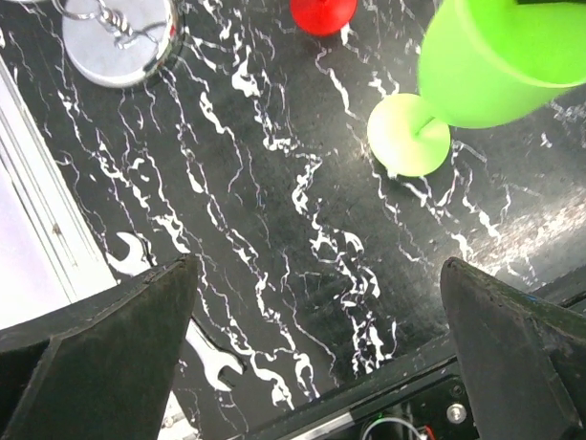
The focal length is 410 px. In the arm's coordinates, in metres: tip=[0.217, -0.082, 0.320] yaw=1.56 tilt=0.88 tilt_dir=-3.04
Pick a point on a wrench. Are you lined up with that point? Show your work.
Wrench: pixel (216, 359)
Going straight down, the gripper lands at: (358, 229)
Offset right in the picture: about -0.162 m
Offset up in the picture: about -0.151 m
Picture right, in the arm's axes = (cos(yaw), sin(yaw)) = (cos(1.56), sin(1.56)) = (0.011, 1.000)
Picture up, in the arm's axes = (-sin(yaw), cos(yaw)) = (-1.000, 0.011)
Move = offset right * picture right + offset up * picture up = -0.162 * (0.011, 1.000) + (-0.151) * (-1.000, 0.011) = (0.149, -0.164) m
Target = tip + move = (0.217, -0.082) + (0.149, -0.164) = (0.366, -0.246) m
Length of the move = sqrt(0.149^2 + (-0.164)^2) = 0.222 m
Lined up (within 0.02 m)? 0.222 >= 0.02, so no
